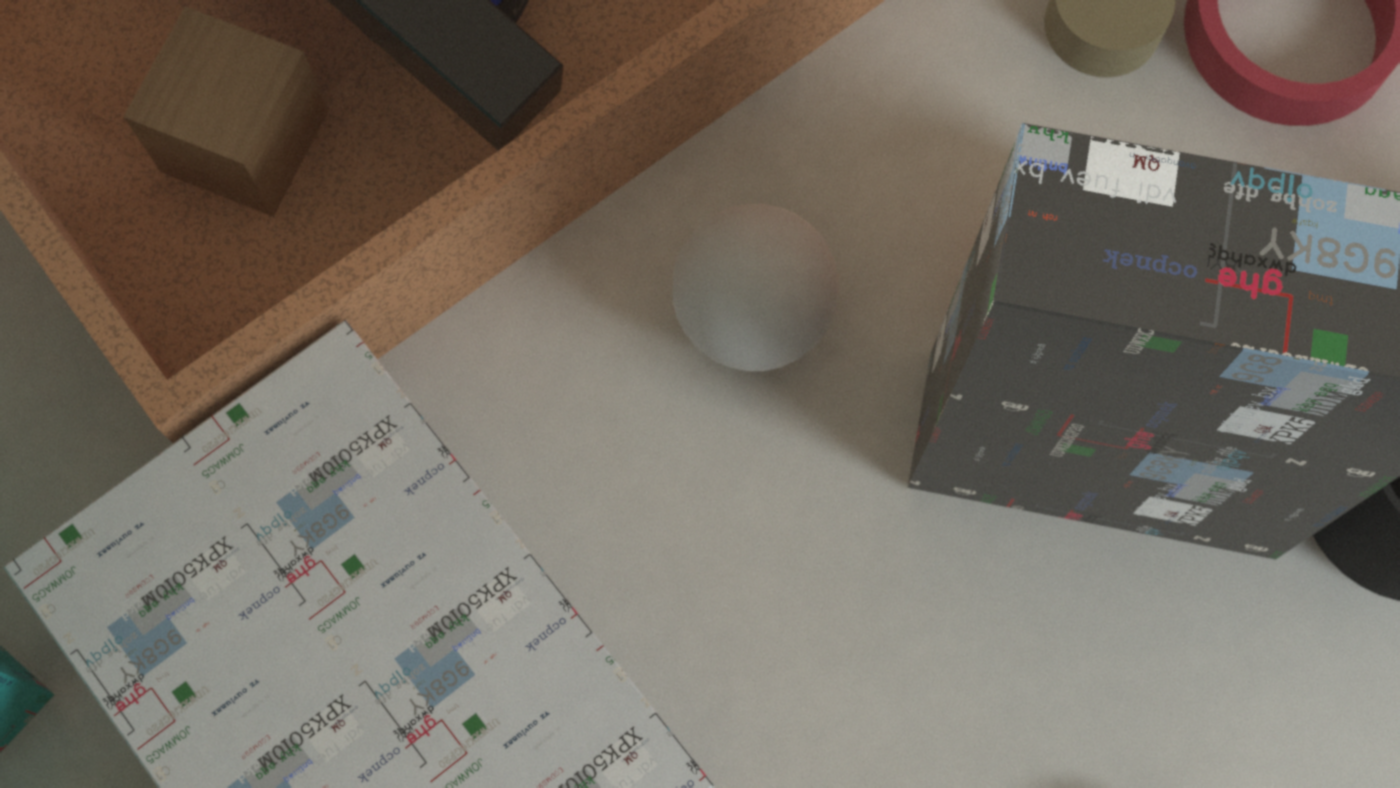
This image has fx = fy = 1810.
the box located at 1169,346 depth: 532 mm
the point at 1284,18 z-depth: 800 mm
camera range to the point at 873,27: 797 mm
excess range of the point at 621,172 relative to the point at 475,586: 106 mm
